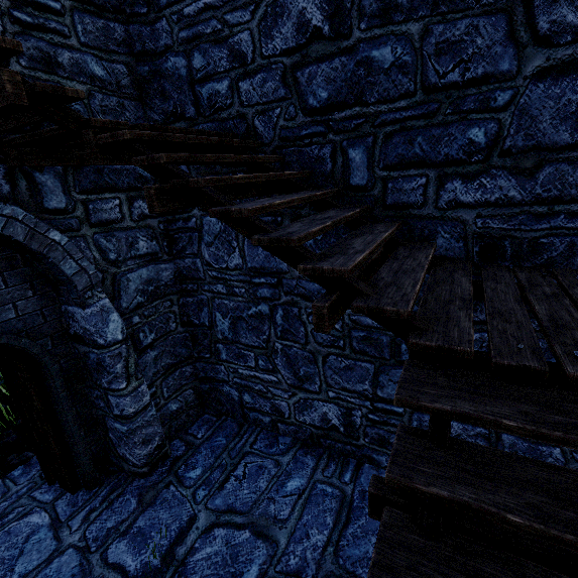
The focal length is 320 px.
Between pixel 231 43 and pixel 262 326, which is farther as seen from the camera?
pixel 262 326

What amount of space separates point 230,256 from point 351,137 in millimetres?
2370

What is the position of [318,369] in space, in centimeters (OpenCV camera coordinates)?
(43, 118, 476)

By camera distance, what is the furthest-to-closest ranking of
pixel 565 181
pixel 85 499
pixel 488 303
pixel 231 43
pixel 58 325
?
pixel 85 499 → pixel 58 325 → pixel 231 43 → pixel 565 181 → pixel 488 303

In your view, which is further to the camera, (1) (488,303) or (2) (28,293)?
(2) (28,293)

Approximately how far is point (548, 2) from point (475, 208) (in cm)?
162

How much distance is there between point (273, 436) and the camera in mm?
5599

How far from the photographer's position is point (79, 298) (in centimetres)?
406

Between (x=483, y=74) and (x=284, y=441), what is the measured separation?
549cm

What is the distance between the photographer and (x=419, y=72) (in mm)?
2987

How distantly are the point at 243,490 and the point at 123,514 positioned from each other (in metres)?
1.63

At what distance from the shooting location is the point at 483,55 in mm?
2734

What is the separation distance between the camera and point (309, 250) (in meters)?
2.21

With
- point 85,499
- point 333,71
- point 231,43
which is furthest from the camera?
point 85,499

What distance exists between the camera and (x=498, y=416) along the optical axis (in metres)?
1.43

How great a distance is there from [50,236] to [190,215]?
1.80 m

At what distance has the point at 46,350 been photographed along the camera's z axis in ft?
13.9

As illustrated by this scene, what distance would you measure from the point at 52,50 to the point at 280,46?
2.55 metres

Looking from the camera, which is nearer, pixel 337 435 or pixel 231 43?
pixel 231 43

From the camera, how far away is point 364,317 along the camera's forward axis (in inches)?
162

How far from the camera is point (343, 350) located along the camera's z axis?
4440mm

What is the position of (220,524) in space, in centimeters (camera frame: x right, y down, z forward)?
(-88, 304, 428)

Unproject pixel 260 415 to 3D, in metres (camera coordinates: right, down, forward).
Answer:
(-0.49, 2.19, 5.69)
